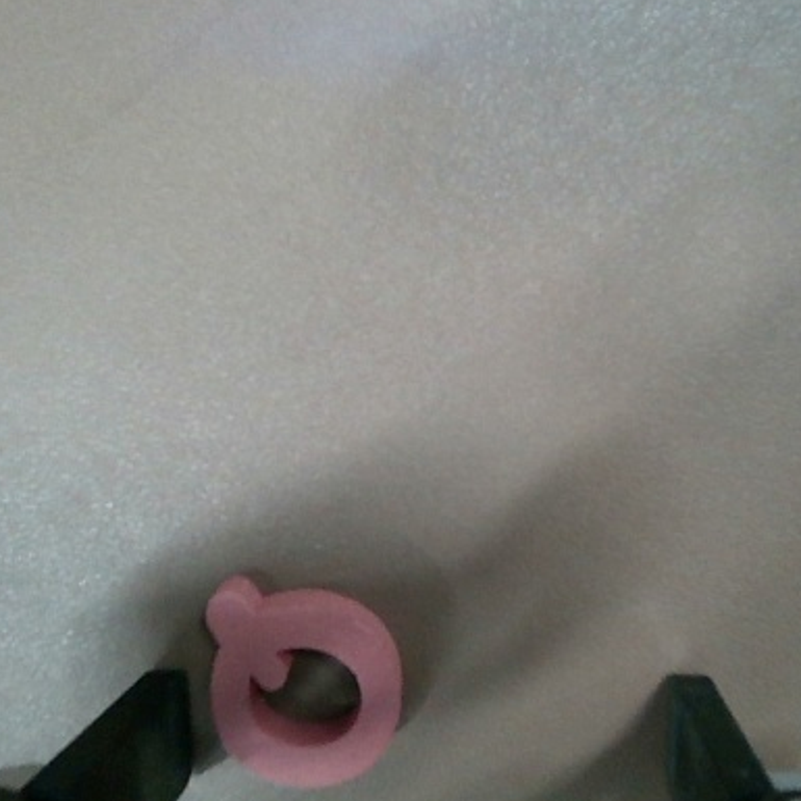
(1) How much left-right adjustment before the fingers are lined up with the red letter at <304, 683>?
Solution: Probably 0.020 metres left.
